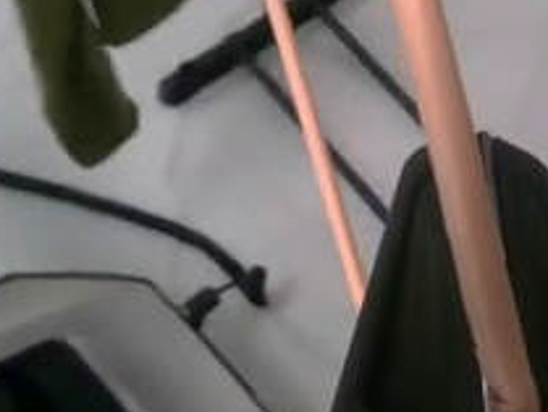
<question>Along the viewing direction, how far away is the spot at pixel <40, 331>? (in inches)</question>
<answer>approximately 36.7 in</answer>
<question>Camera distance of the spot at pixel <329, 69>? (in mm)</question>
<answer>approximately 1316 mm</answer>
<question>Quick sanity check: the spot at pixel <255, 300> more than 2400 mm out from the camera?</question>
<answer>no</answer>
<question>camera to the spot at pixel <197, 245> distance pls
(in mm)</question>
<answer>approximately 1226 mm</answer>
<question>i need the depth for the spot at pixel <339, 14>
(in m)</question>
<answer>approximately 1.355 m</answer>
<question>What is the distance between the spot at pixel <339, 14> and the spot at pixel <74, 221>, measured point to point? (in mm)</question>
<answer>approximately 520 mm</answer>
